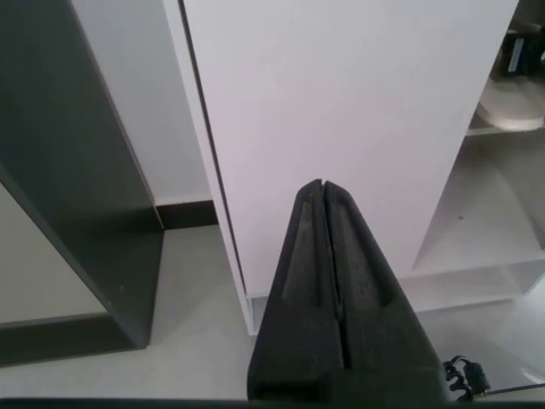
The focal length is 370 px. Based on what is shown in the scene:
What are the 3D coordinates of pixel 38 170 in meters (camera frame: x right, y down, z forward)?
(-0.235, -0.034, 0.385)

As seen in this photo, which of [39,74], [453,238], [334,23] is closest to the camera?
[334,23]

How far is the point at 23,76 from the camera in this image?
0.38 meters

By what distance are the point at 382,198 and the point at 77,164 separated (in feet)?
1.21

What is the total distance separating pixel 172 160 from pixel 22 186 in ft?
1.09

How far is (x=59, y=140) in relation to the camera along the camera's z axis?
1.406 feet

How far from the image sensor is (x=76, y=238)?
44.4cm

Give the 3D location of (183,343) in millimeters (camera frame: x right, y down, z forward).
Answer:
(-146, 230, 619)

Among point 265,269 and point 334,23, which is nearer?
point 334,23

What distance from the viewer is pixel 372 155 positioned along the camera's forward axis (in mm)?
369

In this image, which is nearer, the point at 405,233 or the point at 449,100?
the point at 449,100

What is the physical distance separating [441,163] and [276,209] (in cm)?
18.4

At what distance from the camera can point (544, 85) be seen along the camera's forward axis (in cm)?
44.1

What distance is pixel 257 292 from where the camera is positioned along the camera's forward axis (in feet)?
1.73

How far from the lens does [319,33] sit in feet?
0.90

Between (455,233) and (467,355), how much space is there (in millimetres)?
204

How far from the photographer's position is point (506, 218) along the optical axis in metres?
0.58

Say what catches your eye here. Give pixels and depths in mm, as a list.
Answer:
- cabinet (328, 102): 319 mm
